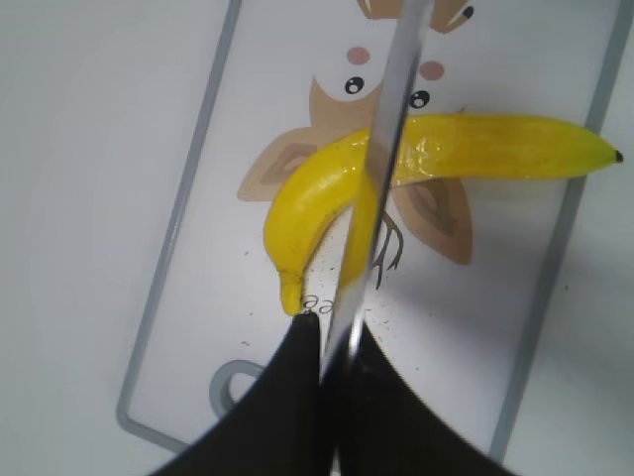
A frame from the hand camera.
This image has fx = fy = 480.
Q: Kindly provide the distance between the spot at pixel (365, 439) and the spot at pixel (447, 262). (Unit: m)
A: 0.208
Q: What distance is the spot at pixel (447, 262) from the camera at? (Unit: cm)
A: 27.0
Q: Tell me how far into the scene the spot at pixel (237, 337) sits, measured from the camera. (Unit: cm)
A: 29.4
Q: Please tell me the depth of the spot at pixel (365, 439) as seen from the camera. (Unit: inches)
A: 2.8
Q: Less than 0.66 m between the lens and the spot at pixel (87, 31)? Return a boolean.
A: true
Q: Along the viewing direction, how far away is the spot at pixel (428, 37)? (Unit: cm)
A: 27.7
